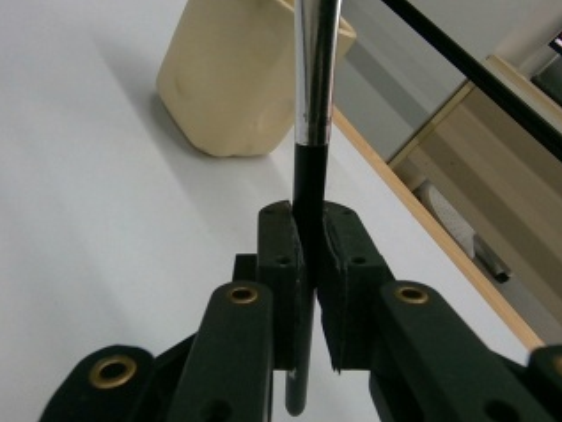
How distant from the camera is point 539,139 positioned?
889 millimetres

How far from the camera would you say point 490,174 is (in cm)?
125.8

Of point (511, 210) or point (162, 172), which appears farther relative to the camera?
point (511, 210)

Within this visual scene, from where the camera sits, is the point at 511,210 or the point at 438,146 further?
the point at 438,146

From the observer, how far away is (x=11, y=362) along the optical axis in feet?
0.415

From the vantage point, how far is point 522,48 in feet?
4.366

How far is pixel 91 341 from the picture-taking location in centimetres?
14.5

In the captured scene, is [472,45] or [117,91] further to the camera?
[472,45]

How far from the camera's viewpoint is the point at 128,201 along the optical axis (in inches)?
7.86

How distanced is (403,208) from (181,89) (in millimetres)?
240

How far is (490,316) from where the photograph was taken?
0.336m

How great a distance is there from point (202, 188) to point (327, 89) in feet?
0.576

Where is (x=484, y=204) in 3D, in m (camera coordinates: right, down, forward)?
(0.673, -0.021, 1.282)

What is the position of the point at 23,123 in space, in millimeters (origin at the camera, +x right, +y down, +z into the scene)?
(-133, -46, 195)

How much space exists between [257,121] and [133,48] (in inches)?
5.35

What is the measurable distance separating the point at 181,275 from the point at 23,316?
6.8cm

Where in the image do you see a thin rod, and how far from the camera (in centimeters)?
(314, 96), 7.3 centimeters

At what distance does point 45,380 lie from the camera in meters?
0.129
